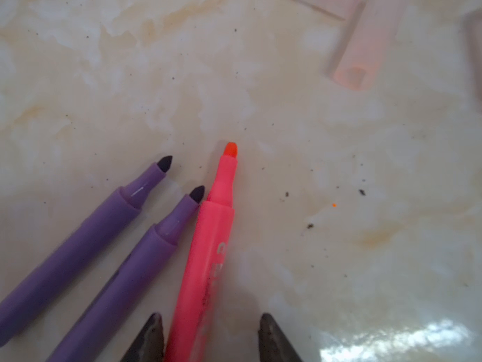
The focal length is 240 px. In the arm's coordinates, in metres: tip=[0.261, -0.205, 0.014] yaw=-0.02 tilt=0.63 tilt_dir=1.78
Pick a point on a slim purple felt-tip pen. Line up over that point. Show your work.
Slim purple felt-tip pen: at (44, 284)
Spot straight below the gripper: (207, 329)
Offset right in the image ~ -0.073 m
Offset up in the image ~ 0.015 m
Image right, in the arm's axes = (cos(yaw), sin(yaw)) = (cos(-0.02), sin(-0.02)) = (1.000, -0.020)
Image up, in the arm's axes = (-sin(yaw), cos(yaw)) = (0.020, 1.000)
Move = offset right * image right + offset up * image up = -0.073 * (1.000, -0.020) + 0.015 * (0.020, 1.000) = (-0.073, 0.016) m
New position = tip + move = (0.261, -0.205) + (-0.073, 0.016) = (0.188, -0.189) m
Distance to move = sqrt((-0.073)**2 + 0.016**2) = 0.075 m
Already lined up (within 0.02 m)? 0.075 >= 0.02, so no
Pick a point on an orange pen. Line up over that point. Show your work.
Orange pen: at (191, 323)
Spot straight below the gripper: (207, 329)
Offset right in the image ~ -0.005 m
Offset up in the image ~ 0.004 m
Image right, in the arm's axes = (cos(yaw), sin(yaw)) = (cos(-0.02), sin(-0.02)) = (1.000, -0.020)
Image up, in the arm's axes = (-sin(yaw), cos(yaw)) = (0.020, 1.000)
Move = offset right * image right + offset up * image up = -0.005 * (1.000, -0.020) + 0.004 * (0.020, 1.000) = (-0.005, 0.004) m
New position = tip + move = (0.261, -0.205) + (-0.005, 0.004) = (0.256, -0.201) m
Distance to move = sqrt((-0.005)**2 + 0.004**2) = 0.006 m
Already lined up (within 0.02 m)? 0.006 < 0.02, so yes
